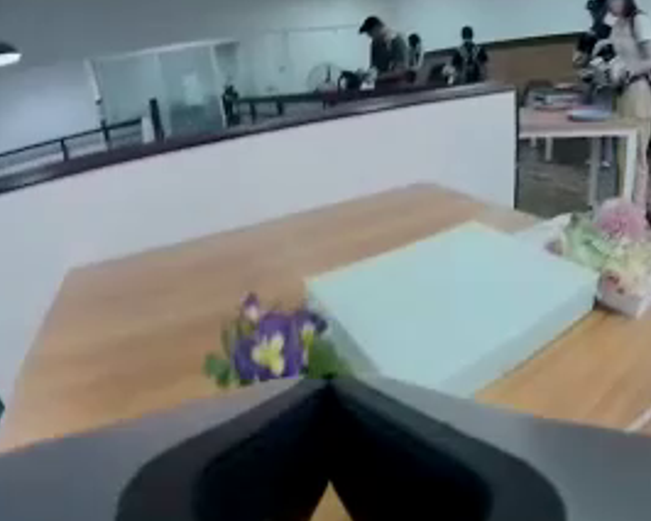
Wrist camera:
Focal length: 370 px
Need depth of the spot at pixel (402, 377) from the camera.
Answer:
~349 millimeters.
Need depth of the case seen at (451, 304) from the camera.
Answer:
~437 millimeters.
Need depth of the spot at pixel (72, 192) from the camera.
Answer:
~729 millimeters.
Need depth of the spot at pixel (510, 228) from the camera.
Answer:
~728 millimeters.
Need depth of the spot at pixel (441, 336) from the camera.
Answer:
~393 millimeters.
